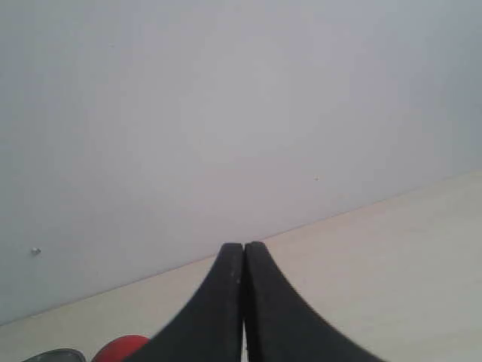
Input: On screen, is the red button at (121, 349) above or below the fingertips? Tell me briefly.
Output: The red button at (121, 349) appears below the fingertips in the 2D image.
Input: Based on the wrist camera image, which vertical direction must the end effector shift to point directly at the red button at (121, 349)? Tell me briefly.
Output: Down, as the camera sees it.
